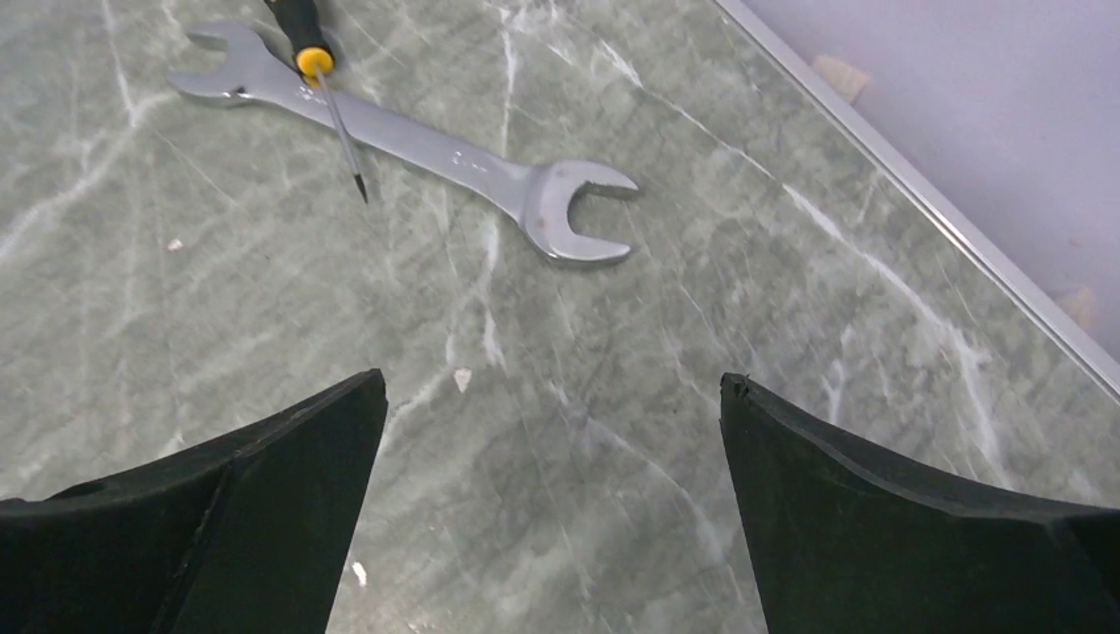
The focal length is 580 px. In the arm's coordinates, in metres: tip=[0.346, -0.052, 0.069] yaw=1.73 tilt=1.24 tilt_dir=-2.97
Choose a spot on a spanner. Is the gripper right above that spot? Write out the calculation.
Spanner: pixel (530, 190)
Spot straight below the gripper: (559, 428)
Gap right in the image ≈ -0.013 m
Gap up in the image ≈ 0.095 m
Image right, in the arm's axes = (cos(yaw), sin(yaw)) = (cos(1.73), sin(1.73)) = (-0.159, 0.987)
Image up, in the arm's axes = (-sin(yaw), cos(yaw)) = (-0.987, -0.159)
Move = gap right × image right + gap up × image up = -0.013 × (-0.159, 0.987) + 0.095 × (-0.987, -0.159) = (-0.092, -0.028) m
New position = tip + move = (0.346, -0.052) + (-0.092, -0.028) = (0.254, -0.080) m
Distance to move = √((-0.092)² + (-0.028)²) = 0.096 m
Lined up (within 0.02 m)? 0.096 ≥ 0.02, so no
